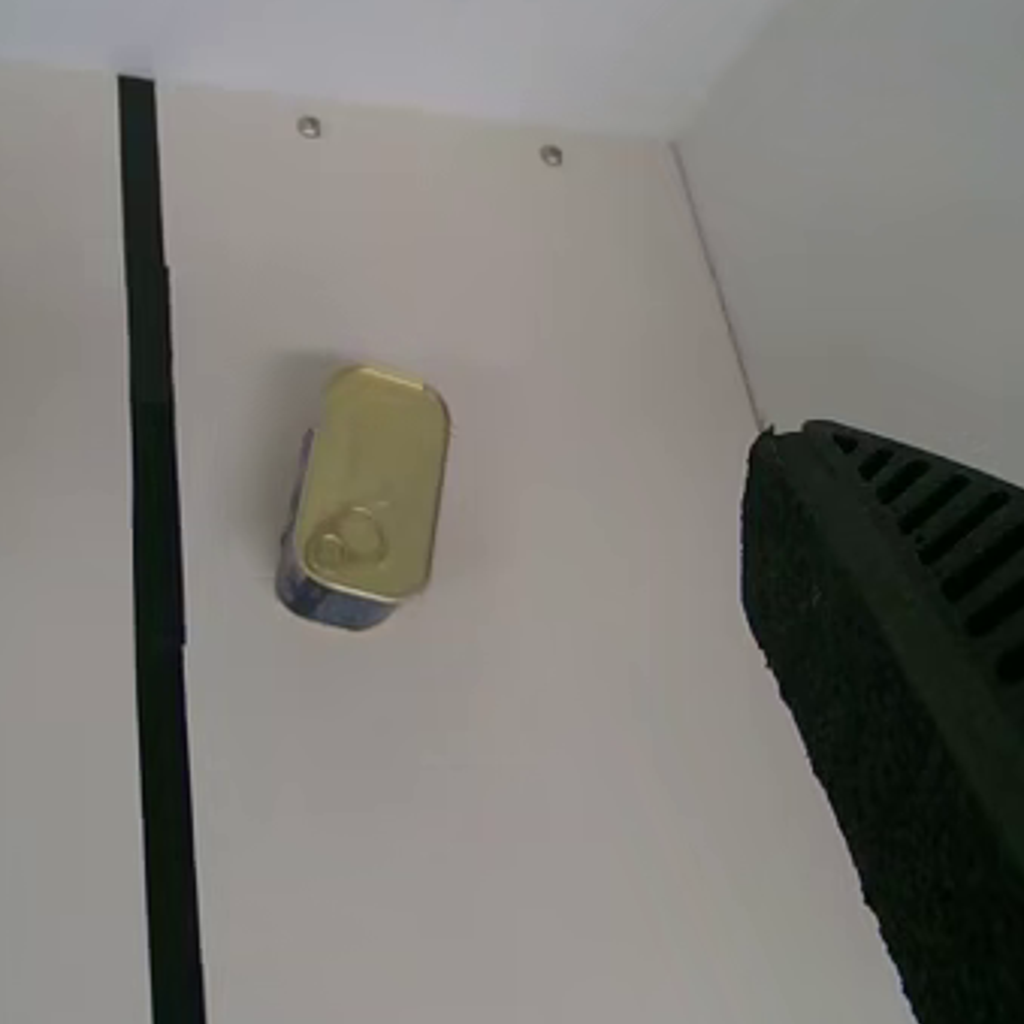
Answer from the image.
### To grasp the tin, what opening width is needed, in metres?
0.058 m

### What's the z-distance of the tin from the camera, in metres?
0.479 m

### Estimate the physical length of the tin from the picture. Give it in metres.
0.107 m

